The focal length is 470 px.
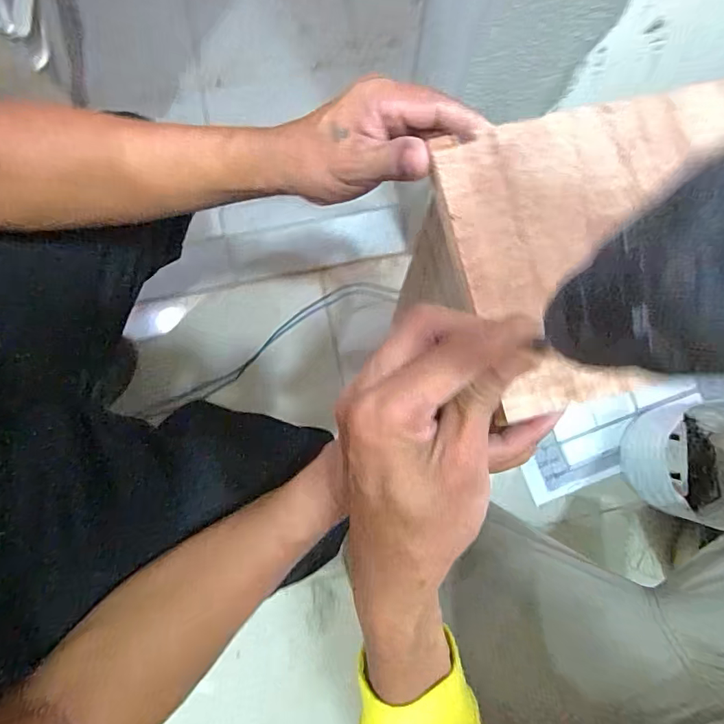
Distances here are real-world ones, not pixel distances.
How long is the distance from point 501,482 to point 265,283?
1.718ft

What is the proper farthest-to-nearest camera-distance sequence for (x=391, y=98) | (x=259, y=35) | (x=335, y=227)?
(x=259, y=35), (x=335, y=227), (x=391, y=98)

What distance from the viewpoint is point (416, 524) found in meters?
0.212

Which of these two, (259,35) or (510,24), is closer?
(510,24)

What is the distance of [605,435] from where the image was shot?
77.8 centimetres

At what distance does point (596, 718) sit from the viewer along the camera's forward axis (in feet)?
1.396

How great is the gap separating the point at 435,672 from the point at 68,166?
0.396 metres

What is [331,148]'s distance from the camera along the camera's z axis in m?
0.298

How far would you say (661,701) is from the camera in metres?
0.417

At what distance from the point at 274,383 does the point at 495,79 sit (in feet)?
1.751

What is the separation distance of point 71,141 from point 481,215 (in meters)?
0.285

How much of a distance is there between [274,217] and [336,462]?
556 mm

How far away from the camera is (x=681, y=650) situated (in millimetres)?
442

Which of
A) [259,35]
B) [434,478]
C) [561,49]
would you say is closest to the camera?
[434,478]

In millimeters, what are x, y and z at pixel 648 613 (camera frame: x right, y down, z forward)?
(281, 246, 461)

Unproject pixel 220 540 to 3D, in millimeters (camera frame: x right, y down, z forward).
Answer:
(-97, 123, 328)

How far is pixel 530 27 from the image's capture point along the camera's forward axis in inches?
13.85

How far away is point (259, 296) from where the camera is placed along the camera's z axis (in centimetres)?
80.9

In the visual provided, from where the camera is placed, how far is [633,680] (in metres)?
0.428

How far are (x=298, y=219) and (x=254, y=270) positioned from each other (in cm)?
11.5

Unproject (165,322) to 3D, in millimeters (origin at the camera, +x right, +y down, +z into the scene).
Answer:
(-325, -67, 780)

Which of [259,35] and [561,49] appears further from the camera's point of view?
[259,35]

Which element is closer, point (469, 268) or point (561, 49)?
point (469, 268)
